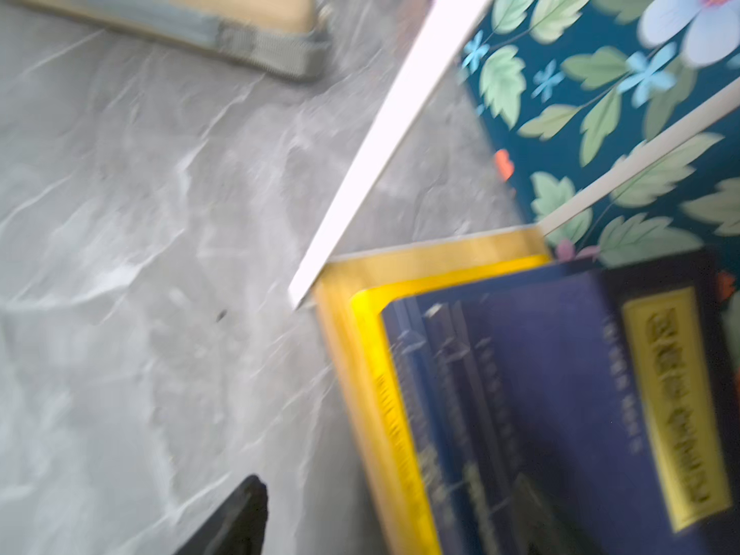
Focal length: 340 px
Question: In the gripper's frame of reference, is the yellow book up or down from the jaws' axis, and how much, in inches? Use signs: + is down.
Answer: -0.5

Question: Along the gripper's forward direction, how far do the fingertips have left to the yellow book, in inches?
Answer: 4.2

